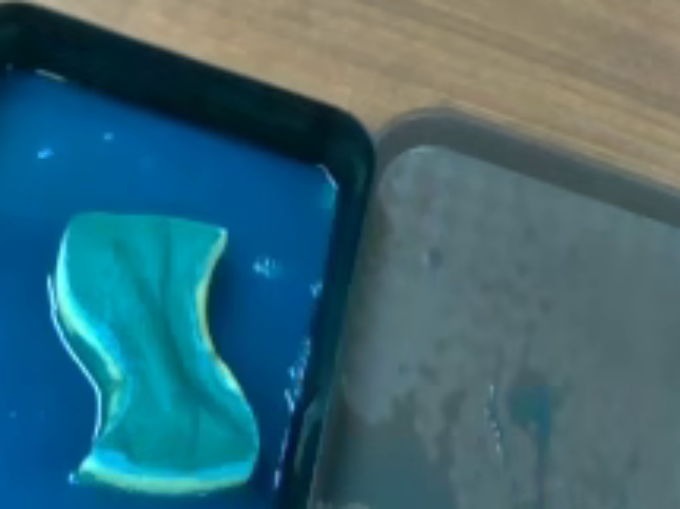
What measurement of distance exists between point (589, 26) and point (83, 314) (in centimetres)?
35.5

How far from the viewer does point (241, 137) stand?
490mm

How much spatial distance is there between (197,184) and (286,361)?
0.306ft

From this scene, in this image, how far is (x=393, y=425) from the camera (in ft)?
1.482

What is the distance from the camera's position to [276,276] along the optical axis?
1.532 ft

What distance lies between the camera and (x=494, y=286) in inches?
19.76

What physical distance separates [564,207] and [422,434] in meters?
0.156

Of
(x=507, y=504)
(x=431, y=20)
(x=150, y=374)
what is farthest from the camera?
(x=431, y=20)

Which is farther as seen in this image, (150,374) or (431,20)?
(431,20)

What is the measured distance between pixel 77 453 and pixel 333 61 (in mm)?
246

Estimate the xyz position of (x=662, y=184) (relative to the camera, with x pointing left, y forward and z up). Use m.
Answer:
(-0.170, 0.543, 0.036)

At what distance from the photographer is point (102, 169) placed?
468mm

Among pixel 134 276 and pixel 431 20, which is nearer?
pixel 134 276

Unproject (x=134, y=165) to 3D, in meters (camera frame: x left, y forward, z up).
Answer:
(0.093, 0.473, 0.039)

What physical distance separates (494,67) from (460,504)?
25.0cm

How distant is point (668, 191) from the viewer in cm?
54.3

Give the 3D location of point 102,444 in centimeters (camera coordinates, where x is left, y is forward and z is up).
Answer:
(9.1, 39.0, -7.3)

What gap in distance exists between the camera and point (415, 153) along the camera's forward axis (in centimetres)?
52.4

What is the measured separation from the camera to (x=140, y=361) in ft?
1.320

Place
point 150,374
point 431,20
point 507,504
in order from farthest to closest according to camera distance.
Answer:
point 431,20 > point 507,504 > point 150,374

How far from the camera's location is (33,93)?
47.5cm

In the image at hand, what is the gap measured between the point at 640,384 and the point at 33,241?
0.960 ft
